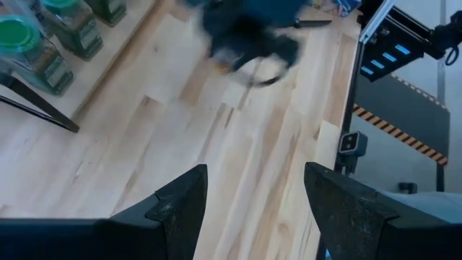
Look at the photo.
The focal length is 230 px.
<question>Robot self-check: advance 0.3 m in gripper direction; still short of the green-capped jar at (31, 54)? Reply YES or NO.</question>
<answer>NO.</answer>
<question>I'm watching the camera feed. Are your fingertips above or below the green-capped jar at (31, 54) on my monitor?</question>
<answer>The fingertips appear below the green-capped jar at (31, 54) in the camera image.</answer>
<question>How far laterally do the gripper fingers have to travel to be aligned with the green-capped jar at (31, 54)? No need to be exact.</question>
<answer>0.22 m left to line up with the green-capped jar at (31, 54).</answer>
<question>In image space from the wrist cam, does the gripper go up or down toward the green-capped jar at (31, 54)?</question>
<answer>It has to go up to point at the green-capped jar at (31, 54).</answer>
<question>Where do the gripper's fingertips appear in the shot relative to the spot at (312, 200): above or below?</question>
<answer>In the shot, the gripper's fingertips are above the spot at (312, 200).</answer>
